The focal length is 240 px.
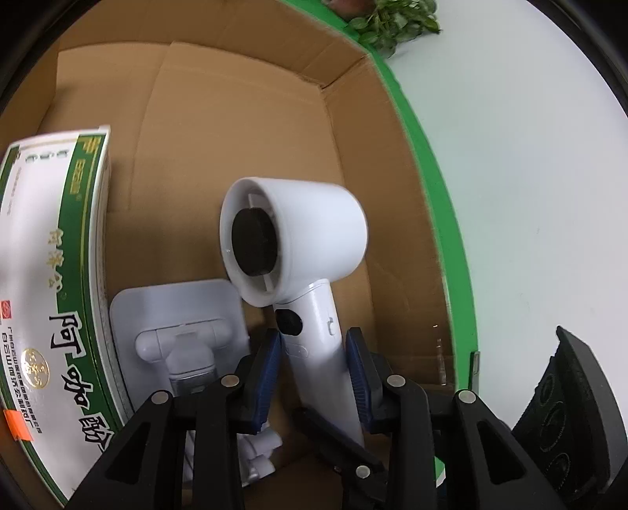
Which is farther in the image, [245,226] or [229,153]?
[229,153]

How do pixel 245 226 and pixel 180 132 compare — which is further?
pixel 180 132

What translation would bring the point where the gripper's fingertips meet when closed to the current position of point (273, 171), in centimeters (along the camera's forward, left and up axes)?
(4.4, 3.2, 11.2)

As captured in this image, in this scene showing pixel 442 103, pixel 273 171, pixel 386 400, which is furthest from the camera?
pixel 442 103

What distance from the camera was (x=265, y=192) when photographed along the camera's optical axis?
0.092 metres

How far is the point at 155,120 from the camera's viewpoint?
118 mm

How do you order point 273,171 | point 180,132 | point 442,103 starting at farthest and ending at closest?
1. point 442,103
2. point 273,171
3. point 180,132

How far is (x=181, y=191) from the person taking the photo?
0.129 m

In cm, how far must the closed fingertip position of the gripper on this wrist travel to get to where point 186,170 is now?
13.1

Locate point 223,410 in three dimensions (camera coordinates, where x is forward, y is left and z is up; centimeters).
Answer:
(6.1, 2.8, -4.2)

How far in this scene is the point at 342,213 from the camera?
0.108 meters

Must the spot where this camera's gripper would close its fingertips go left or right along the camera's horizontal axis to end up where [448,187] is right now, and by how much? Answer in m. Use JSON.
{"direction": "right", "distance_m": 0.340}

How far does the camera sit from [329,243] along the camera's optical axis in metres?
0.103

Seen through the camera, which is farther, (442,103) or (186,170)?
(442,103)

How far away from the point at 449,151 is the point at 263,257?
623mm

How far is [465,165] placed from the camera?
48.2 centimetres

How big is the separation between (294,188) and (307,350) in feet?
0.235

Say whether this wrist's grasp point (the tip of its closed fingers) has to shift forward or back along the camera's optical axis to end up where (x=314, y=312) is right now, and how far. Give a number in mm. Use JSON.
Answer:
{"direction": "back", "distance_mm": 25}

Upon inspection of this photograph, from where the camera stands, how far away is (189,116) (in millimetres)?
135

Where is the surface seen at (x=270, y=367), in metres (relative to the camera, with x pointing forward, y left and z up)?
(0.091, 0.018, -0.038)

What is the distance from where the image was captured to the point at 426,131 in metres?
0.524

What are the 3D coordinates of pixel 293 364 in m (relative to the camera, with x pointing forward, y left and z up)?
(0.114, 0.011, -0.046)

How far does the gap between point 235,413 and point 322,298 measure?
2.40 inches

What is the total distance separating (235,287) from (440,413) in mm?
111

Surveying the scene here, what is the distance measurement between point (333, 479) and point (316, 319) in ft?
0.367

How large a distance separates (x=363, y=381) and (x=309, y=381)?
39mm

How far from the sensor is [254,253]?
0.322ft
